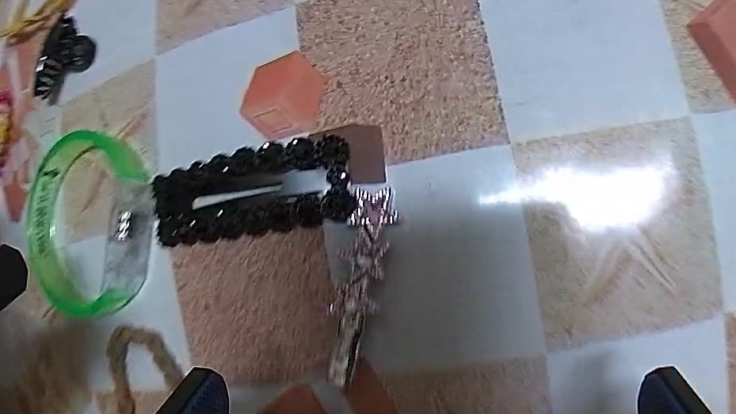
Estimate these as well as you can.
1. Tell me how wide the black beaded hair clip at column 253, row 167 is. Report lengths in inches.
1.2
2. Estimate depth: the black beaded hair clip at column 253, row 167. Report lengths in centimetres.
15.6
